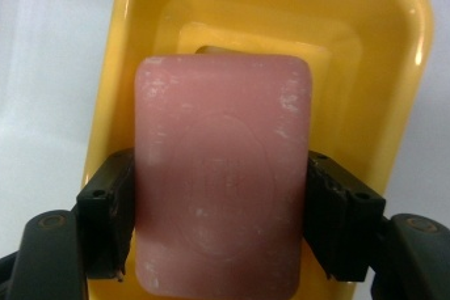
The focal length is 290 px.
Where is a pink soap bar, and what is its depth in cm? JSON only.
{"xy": [223, 102], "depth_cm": 7.1}
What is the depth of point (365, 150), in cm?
9.1
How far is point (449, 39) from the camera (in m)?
0.113
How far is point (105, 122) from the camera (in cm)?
9.2
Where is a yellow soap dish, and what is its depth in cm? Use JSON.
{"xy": [360, 41], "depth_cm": 9.5}
